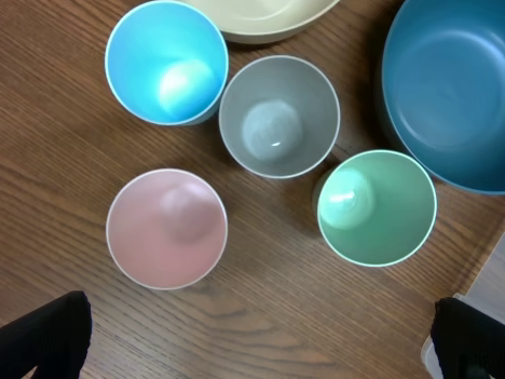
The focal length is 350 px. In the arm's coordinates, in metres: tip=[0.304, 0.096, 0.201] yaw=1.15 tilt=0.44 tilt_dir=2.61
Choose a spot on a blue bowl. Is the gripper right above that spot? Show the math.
Blue bowl: pixel (494, 71)
Going straight down, the gripper lands at: (252, 219)
Offset right in the image ≈ 0.213 m
Offset up in the image ≈ 0.131 m
Image right, in the arm's axes = (cos(yaw), sin(yaw)) = (cos(1.15), sin(1.15)) = (0.408, 0.913)
Image up, in the arm's axes = (-sin(yaw), cos(yaw)) = (-0.913, 0.408)
Move = offset right × image right + offset up × image up = 0.213 × (0.408, 0.913) + 0.131 × (-0.913, 0.408) = (-0.033, 0.248) m
Target = tip + move = (0.304, 0.096) + (-0.033, 0.248) = (0.271, 0.344) m
Distance to move = √((-0.033)² + 0.248²) = 0.250 m
Lined up (within 0.02 m)? 0.250 ≥ 0.02, so no
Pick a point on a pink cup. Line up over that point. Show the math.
Pink cup: pixel (166, 228)
Going straight down, the gripper lands at: (252, 219)
Offset right in the image ≈ -0.071 m
Offset up in the image ≈ -0.007 m
Image right, in the arm's axes = (cos(yaw), sin(yaw)) = (cos(1.15), sin(1.15)) = (0.408, 0.913)
Image up, in the arm's axes = (-sin(yaw), cos(yaw)) = (-0.913, 0.408)
Move = offset right × image right + offset up × image up = -0.071 × (0.408, 0.913) + (-0.007) × (-0.913, 0.408) = (-0.023, -0.068) m
Target = tip + move = (0.304, 0.096) + (-0.023, -0.068) = (0.281, 0.028) m
Distance to move = √((-0.023)² + (-0.068)²) = 0.072 m
Already lined up (within 0.02 m)? 0.072 ≥ 0.02, so no
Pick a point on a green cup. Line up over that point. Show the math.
Green cup: pixel (374, 194)
Going straight down, the gripper lands at: (252, 219)
Offset right in the image ≈ 0.105 m
Offset up in the image ≈ 0.022 m
Image right, in the arm's axes = (cos(yaw), sin(yaw)) = (cos(1.15), sin(1.15)) = (0.408, 0.913)
Image up, in the arm's axes = (-sin(yaw), cos(yaw)) = (-0.913, 0.408)
Move = offset right × image right + offset up × image up = 0.105 × (0.408, 0.913) + 0.022 × (-0.913, 0.408) = (0.023, 0.105) m
Target = tip + move = (0.304, 0.096) + (0.023, 0.105) = (0.327, 0.201) m
Distance to move = √(0.023² + 0.105²) = 0.107 m
Already lined up (within 0.02 m)? 0.107 ≥ 0.02, so no
